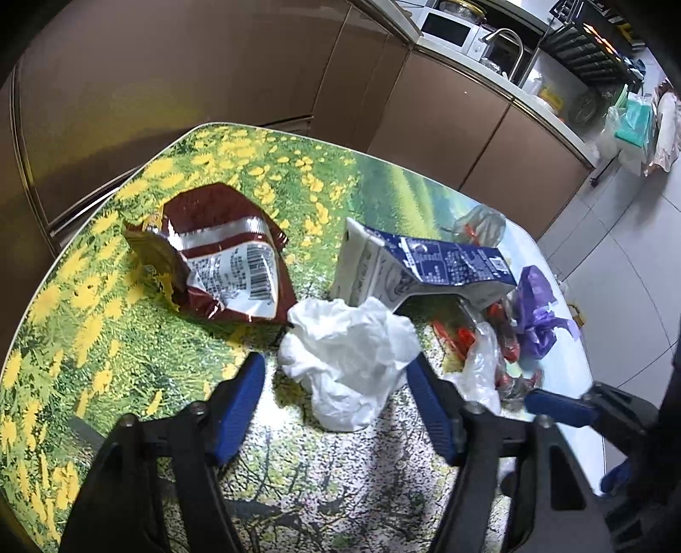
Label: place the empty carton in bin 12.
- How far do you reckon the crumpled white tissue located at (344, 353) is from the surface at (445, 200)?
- 0.299 m
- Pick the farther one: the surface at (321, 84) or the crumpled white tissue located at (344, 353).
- The surface at (321, 84)
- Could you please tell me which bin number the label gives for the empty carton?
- Bin 12
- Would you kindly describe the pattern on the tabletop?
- Yellow flowers and green grass
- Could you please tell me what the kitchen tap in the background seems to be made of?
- Shiny metal
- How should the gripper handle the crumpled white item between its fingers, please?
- Gently, with a light grip
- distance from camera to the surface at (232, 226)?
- 0.136 m
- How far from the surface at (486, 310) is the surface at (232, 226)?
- 0.188 m
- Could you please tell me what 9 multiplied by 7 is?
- 63
